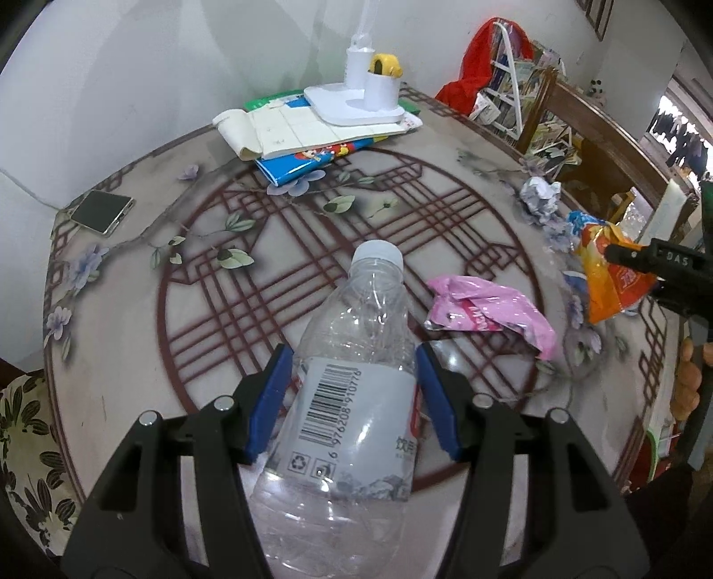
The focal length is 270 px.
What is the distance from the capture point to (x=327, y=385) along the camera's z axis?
0.095 meters

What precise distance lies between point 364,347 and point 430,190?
29.7 cm

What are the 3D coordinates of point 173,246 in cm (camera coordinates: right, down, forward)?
(-21.2, -4.0, 26.9)

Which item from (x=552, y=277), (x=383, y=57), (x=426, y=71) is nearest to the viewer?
(x=552, y=277)

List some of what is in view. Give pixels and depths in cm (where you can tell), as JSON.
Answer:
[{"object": "red cloth", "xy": [473, 76], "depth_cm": 69.0}, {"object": "round patterned table", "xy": [187, 312], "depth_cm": 23.0}, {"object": "crumpled pink wrapper", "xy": [486, 312], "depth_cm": 23.2}, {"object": "phone", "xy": [103, 212]}, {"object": "white desk lamp", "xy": [361, 94]}, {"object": "clear empty plastic bottle", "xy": [357, 356]}]

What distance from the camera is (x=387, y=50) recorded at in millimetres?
522

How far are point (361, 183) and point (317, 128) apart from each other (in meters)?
0.124

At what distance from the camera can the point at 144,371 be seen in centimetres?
19.3

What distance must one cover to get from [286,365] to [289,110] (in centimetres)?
45.3

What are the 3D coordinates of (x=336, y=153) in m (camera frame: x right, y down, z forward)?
(-0.025, -0.175, 0.353)

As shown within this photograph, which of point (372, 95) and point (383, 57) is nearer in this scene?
point (383, 57)

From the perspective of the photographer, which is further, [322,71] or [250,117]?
[322,71]

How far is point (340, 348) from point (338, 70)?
2.172 ft

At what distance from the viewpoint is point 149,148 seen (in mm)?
381

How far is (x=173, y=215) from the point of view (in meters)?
0.295

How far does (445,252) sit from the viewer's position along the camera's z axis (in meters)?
0.290

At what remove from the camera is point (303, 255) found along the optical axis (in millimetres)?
274

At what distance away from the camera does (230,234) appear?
0.283 metres
